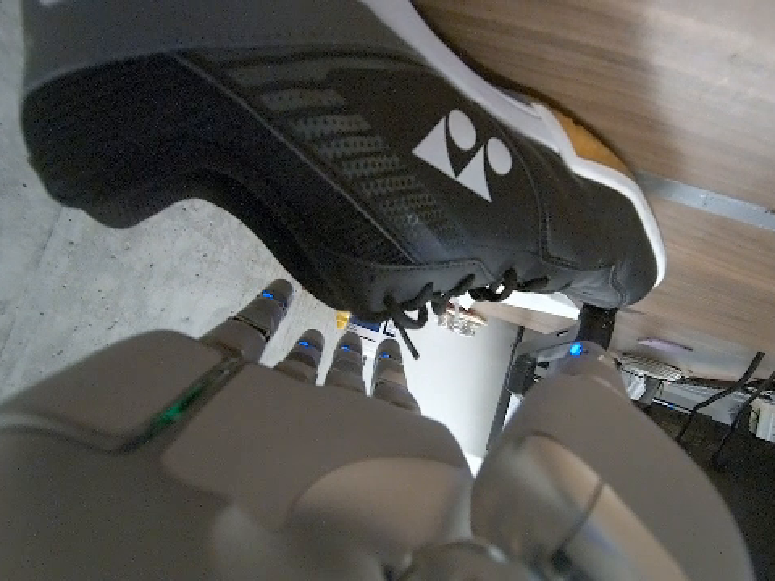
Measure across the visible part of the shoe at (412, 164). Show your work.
True size ≈ 21.8 cm
Edge pixels: (33, 164), (624, 164)
Apparent size = 624 − 33 = 591 px
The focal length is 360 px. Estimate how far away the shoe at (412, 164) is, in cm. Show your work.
Distance = focal length × true size ÷ apparent size = 360 × 21.8 ÷ 591 = 13.3 cm
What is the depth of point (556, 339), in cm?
58.3
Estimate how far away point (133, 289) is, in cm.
37.3
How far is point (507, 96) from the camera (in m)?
0.165
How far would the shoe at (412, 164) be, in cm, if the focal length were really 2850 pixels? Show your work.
Distance = focal length × true size ÷ apparent size = 2850 × 21.8 ÷ 591 = 105.1 cm
